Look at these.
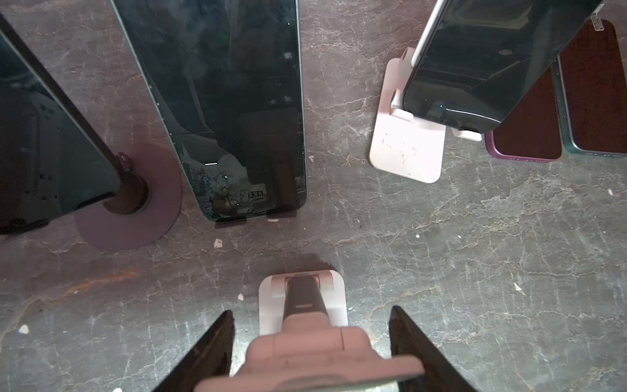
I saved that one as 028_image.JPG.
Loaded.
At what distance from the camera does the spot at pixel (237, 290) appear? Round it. ~17 cm.
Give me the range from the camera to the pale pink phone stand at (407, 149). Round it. ~20 cm.
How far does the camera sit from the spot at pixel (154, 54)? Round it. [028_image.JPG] ~9 cm.
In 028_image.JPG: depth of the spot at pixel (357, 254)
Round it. ~19 cm.
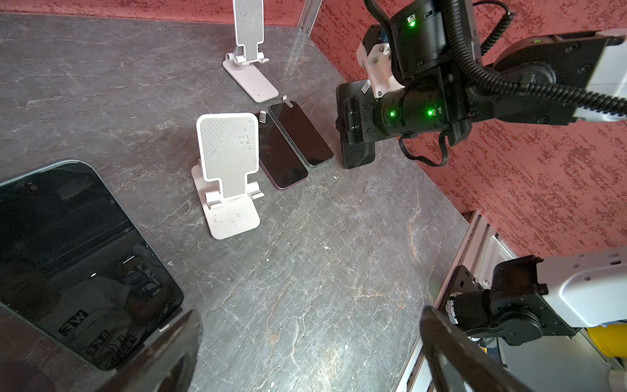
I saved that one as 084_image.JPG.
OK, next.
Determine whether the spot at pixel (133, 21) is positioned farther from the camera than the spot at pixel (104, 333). Yes.
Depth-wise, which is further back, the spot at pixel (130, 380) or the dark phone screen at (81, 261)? The dark phone screen at (81, 261).
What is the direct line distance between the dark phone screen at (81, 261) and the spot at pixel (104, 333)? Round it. ~6 cm.
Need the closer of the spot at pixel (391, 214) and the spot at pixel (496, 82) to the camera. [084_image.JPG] The spot at pixel (496, 82).
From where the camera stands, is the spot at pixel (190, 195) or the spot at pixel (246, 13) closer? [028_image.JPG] The spot at pixel (246, 13).
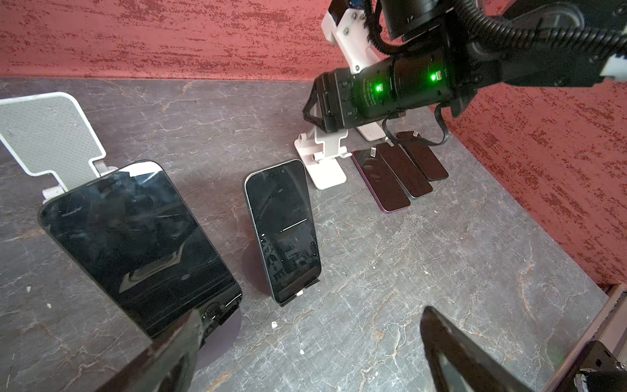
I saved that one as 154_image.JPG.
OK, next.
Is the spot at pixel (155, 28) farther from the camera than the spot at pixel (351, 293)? Yes.
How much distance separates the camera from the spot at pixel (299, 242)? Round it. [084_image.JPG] ~33 cm.
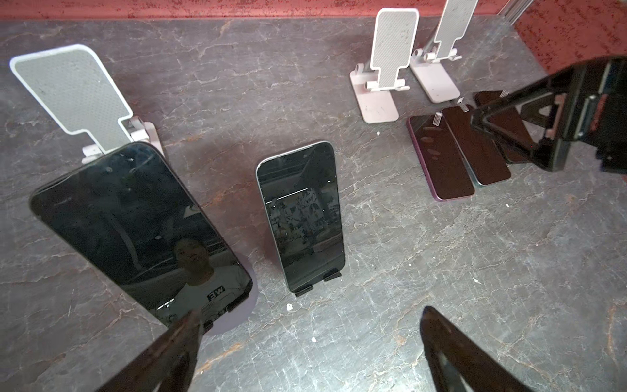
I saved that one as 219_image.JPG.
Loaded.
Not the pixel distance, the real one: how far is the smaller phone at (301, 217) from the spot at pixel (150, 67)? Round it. ~37 cm.
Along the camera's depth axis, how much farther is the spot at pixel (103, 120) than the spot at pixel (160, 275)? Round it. ~8 cm.
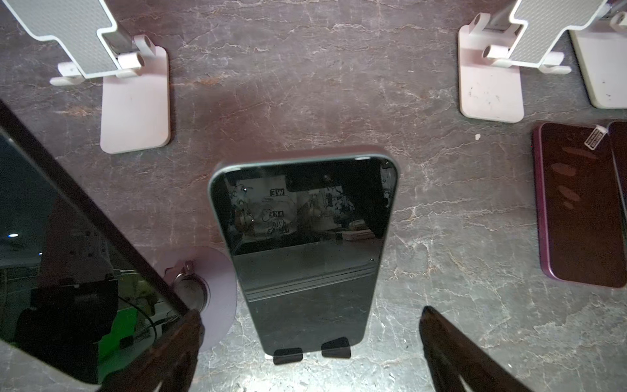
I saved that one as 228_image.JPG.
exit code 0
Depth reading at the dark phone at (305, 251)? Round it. ~10 cm.
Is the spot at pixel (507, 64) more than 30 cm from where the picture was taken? No.
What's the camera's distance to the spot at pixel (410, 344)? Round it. ~19 cm.
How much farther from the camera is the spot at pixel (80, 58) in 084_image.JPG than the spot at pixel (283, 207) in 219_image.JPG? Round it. 13 cm.
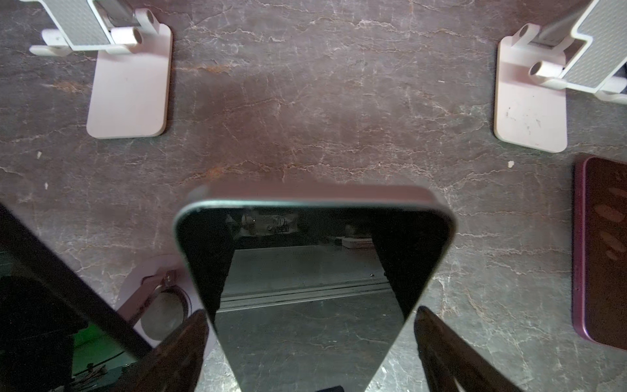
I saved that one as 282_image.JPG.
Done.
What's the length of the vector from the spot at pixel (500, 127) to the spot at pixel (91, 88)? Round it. ~39 cm.
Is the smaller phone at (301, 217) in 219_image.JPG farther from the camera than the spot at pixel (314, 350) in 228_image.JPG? Yes.
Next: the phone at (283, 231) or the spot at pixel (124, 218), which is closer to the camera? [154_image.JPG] The spot at pixel (124, 218).
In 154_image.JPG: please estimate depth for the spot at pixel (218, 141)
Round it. ~41 cm.
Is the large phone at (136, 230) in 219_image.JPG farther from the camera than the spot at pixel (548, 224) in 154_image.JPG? No.
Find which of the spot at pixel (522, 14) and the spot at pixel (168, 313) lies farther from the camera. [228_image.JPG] The spot at pixel (522, 14).
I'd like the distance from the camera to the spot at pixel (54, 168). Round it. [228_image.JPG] ~7 cm.
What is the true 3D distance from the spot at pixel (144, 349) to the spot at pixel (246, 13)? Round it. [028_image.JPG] ~21 cm.
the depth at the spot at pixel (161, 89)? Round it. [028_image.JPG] ~10 cm.
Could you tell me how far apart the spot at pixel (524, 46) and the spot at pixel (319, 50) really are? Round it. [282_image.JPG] ~20 cm.
